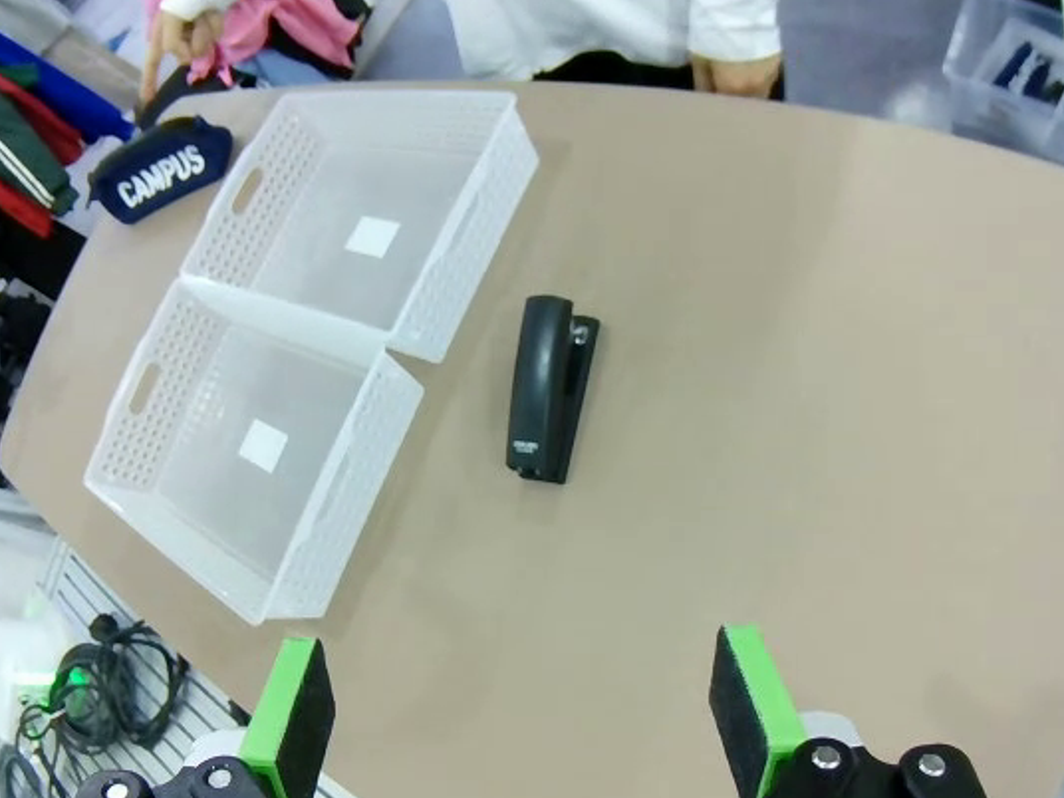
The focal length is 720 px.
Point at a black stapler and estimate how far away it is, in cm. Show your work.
Location: (556, 340)
Endpoints: (530, 479), (565, 300)
Span in pixels = √((565 − 530)² + (479 − 300)²) = 182 px
Real span ≈ 11.6 cm
Distance = focal length × real span ÷ span in pixels = 720 × 11.6 ÷ 182 = 45.9 cm
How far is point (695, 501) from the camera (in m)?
0.433
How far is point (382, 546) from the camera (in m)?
0.522
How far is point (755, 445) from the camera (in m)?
0.426
